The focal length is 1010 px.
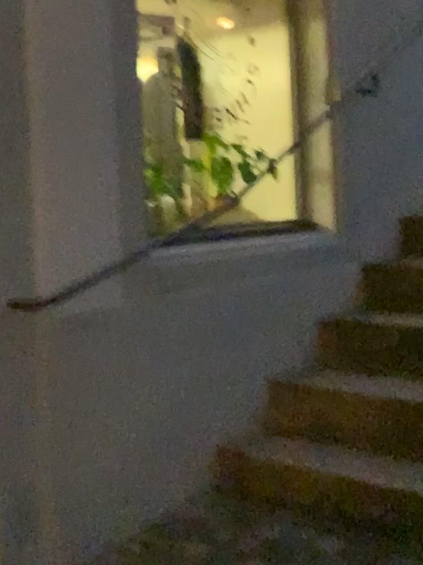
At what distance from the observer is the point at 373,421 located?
11.0ft

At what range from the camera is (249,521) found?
10.4 ft

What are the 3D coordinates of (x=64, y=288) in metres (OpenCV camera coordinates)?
(-0.41, 0.02, 2.84)

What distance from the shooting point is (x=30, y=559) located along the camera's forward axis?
2.82 m

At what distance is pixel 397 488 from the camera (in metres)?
2.96

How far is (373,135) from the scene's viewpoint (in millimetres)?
4105

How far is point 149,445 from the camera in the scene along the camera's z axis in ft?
10.3

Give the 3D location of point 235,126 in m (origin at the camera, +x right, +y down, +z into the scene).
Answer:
(0.10, -0.62, 4.01)

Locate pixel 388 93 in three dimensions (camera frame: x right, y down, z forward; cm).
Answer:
(73, -78, 417)

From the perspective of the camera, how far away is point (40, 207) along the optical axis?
108 inches

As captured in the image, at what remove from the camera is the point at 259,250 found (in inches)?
139

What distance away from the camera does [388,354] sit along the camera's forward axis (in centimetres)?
367

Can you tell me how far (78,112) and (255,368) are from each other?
118 centimetres
